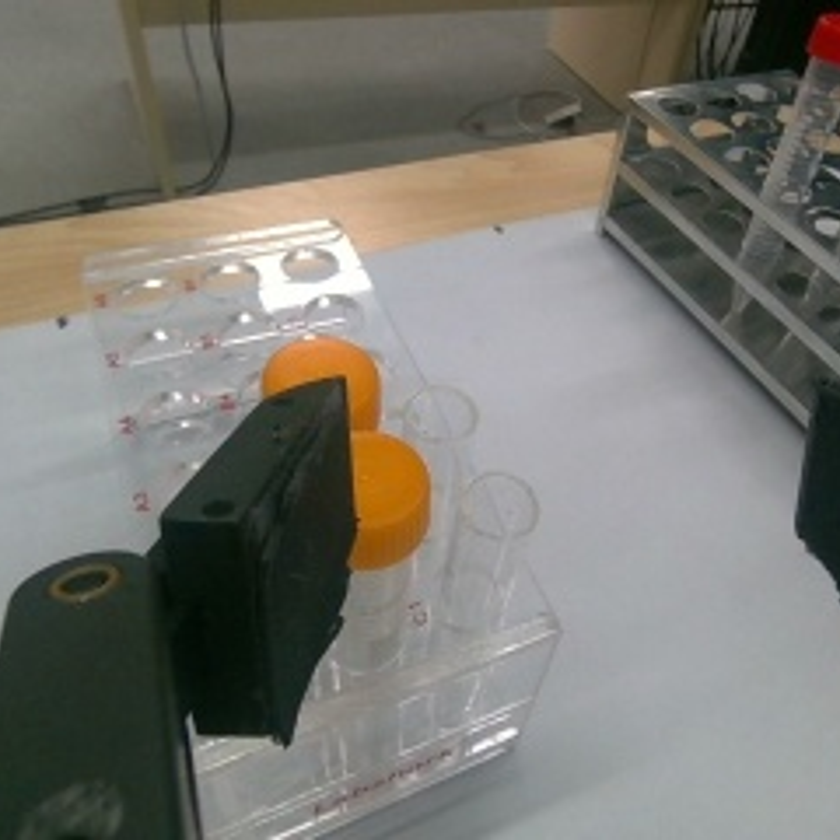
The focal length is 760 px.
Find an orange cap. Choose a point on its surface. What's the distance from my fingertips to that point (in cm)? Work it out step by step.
Where the fingertips would meet: at (567, 434), depth ~ 11.2 cm
Orange cap: at (390, 470), depth ~ 12.1 cm
Ahead = object depth - fingertip depth = 12.1 - 11.2 = 0.9 cm
Right of the fingertips ~ -2.7 cm
Down from the fingertips ~ 0.6 cm
Distance = sqrt(ahead**2 + right**2 + down**2) = sqrt(0.9**2 + (-2.7)**2 + 0.6**2) = 2.9 cm
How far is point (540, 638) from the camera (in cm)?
16.0
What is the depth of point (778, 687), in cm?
23.6
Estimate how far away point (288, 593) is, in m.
0.074
